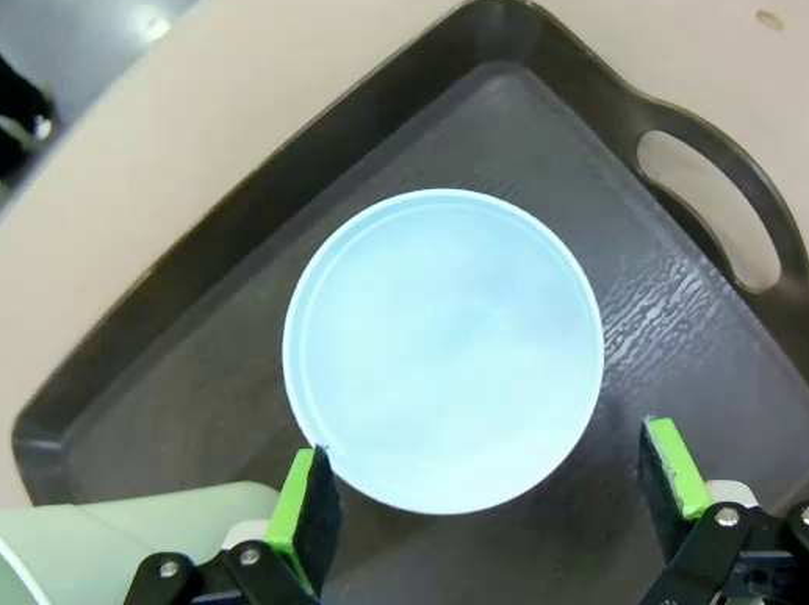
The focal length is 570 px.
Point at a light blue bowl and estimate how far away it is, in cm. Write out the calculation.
Location: (443, 332)
Edge pixels: (329, 238), (557, 465)
Size in the image = sqrt((557 - 329)**2 + (465 - 238)**2) = 322 px
True size ~ 11.5 cm
Depth = focal length * true size / size in the image = 570 * 11.5 / 322 = 20.4 cm
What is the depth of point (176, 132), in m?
0.307
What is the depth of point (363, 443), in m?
0.197
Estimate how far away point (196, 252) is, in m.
0.266
